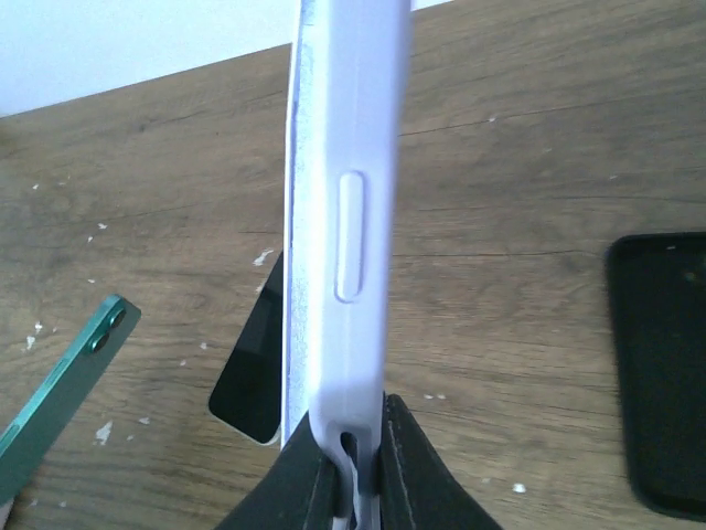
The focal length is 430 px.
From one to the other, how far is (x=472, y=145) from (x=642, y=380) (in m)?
0.206

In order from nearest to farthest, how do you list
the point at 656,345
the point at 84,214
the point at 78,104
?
the point at 656,345 < the point at 84,214 < the point at 78,104

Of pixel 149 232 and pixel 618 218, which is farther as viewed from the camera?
pixel 149 232

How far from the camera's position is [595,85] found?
33.1cm

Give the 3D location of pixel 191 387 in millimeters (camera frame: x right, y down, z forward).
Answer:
(-129, 99, 346)

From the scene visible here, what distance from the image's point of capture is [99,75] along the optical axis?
607 millimetres

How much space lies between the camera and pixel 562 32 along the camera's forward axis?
365 millimetres

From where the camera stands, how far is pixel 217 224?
0.417 metres

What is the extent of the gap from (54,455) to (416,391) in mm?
321

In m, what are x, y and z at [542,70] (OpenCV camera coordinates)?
(0.160, -0.162, 0.356)

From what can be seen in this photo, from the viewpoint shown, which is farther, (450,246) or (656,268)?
(450,246)

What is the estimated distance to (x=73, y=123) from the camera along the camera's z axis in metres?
0.623

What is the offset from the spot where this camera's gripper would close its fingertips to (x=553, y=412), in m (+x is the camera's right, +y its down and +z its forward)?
(0.115, 0.051, 0.152)

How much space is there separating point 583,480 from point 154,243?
1.348ft

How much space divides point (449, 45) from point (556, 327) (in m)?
0.288

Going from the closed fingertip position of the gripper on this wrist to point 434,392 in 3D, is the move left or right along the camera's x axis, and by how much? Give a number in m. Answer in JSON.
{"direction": "right", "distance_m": 0.052}

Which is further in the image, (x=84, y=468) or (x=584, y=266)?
(x=84, y=468)

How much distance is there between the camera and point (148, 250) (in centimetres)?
43.8

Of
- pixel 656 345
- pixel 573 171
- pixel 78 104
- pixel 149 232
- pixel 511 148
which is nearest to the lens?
pixel 656 345

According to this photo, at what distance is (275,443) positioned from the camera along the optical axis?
0.300 m

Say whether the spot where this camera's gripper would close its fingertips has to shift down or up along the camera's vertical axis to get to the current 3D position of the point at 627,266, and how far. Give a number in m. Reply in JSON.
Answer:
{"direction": "up", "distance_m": 0.033}

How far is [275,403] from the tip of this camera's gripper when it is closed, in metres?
0.227

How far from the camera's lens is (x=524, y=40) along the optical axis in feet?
1.236

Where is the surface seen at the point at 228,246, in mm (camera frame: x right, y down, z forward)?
(-113, -17, 399)

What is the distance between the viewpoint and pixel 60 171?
575 mm

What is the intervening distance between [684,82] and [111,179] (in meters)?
0.573

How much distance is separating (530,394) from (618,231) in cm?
12.1
